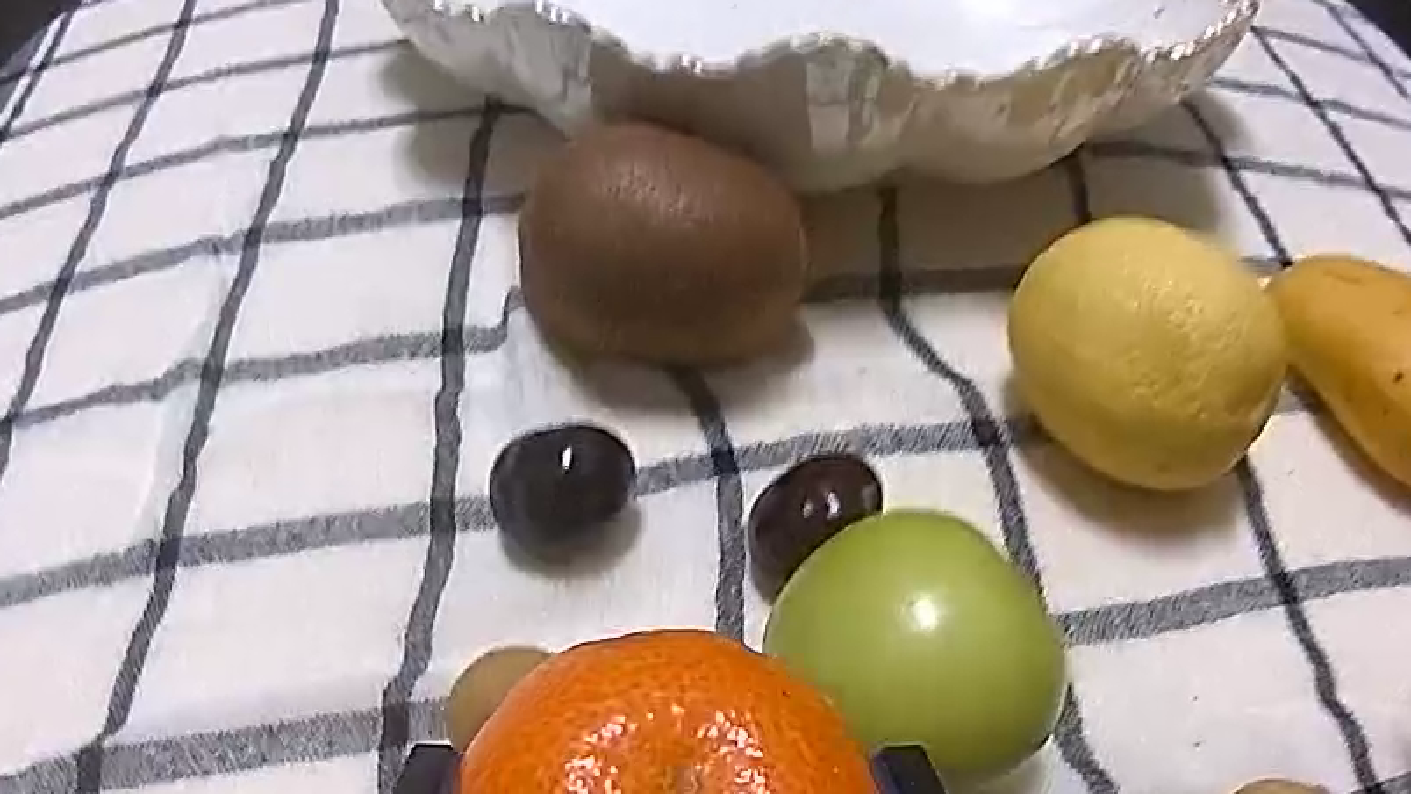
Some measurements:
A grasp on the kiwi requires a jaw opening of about 0.06 m.
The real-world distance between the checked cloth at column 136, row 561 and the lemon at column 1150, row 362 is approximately 0.21 m.
